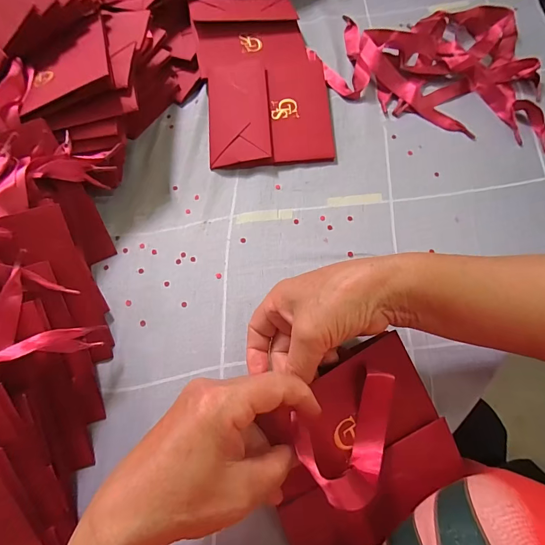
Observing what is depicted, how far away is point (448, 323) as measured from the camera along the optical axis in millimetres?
231

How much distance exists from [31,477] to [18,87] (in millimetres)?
342

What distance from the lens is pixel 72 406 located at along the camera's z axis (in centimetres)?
27.6

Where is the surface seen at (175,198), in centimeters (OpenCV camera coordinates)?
(-10.5, -8.1, 38.3)

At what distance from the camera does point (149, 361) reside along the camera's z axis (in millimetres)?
311

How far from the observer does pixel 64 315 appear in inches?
11.34

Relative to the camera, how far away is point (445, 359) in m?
0.301

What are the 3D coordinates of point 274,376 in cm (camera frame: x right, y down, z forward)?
(0.1, 6.1, 20.6)

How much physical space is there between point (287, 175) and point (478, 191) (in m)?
0.200

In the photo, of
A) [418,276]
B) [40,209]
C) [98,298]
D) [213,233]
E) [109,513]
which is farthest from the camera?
[213,233]

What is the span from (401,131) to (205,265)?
273mm

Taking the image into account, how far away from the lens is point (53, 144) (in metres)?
0.329

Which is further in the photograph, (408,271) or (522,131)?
(522,131)

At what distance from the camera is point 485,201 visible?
0.357 m

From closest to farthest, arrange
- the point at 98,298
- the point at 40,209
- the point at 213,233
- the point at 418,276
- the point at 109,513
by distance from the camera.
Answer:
the point at 109,513 → the point at 418,276 → the point at 40,209 → the point at 98,298 → the point at 213,233

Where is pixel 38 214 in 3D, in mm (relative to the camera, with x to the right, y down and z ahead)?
(-188, -47, 284)

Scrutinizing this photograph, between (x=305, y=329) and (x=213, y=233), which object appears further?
(x=213, y=233)

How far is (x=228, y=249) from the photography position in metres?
0.354

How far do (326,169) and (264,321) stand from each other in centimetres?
20.4

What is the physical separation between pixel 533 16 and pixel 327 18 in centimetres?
29.2

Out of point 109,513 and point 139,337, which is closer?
point 109,513

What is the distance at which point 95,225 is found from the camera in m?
0.353

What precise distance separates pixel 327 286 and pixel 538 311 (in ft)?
0.406
